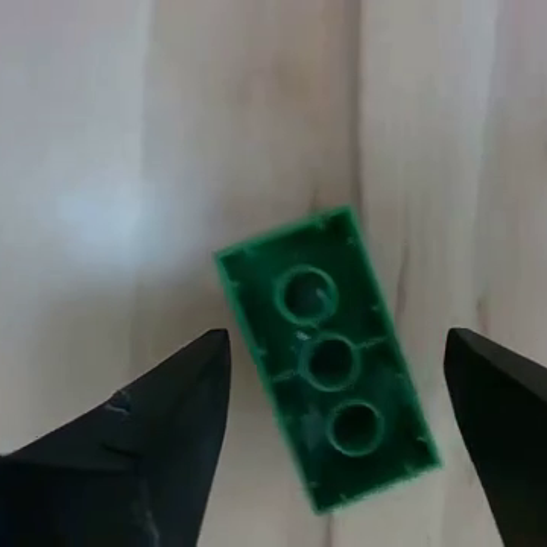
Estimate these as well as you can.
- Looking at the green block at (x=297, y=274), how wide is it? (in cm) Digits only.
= 3
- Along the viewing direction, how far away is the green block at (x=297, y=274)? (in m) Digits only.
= 0.11
